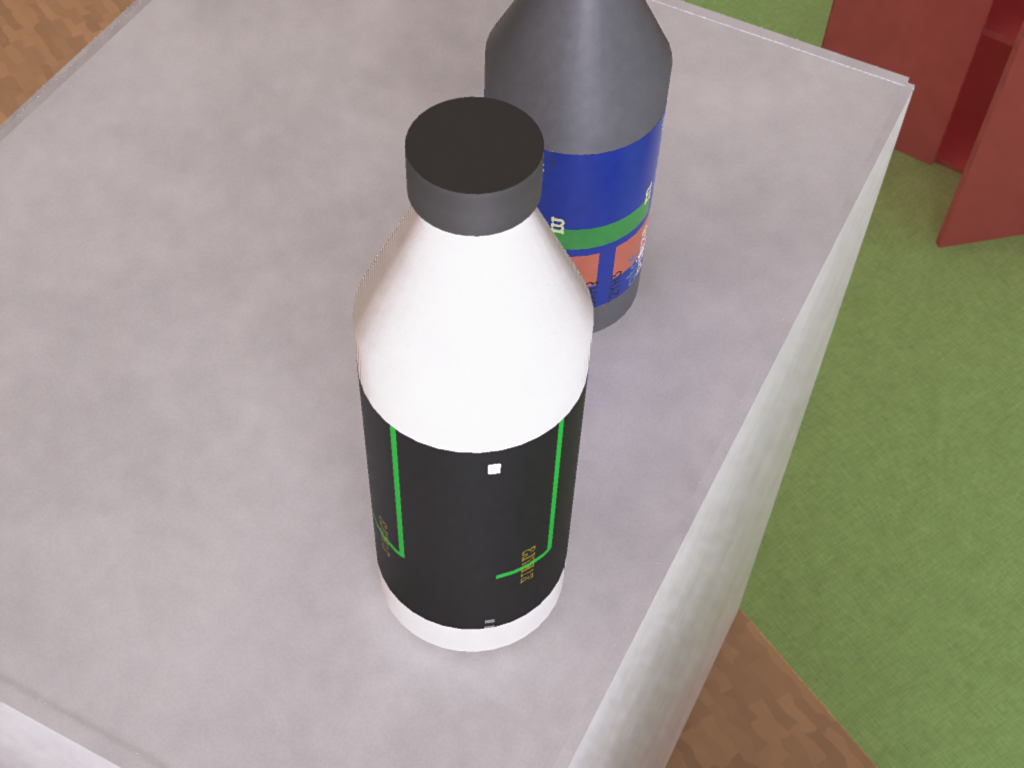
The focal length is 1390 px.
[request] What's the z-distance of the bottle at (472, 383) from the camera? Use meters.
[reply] 0.323 metres
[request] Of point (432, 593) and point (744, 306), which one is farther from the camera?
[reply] point (744, 306)
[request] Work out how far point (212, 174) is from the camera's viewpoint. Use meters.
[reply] 0.548 metres
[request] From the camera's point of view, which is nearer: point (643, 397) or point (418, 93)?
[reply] point (643, 397)
